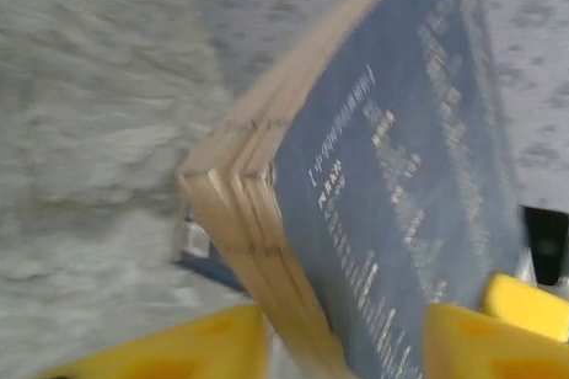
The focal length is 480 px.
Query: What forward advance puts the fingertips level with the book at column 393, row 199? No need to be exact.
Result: 3cm
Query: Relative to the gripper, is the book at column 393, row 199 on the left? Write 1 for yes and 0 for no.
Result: 0
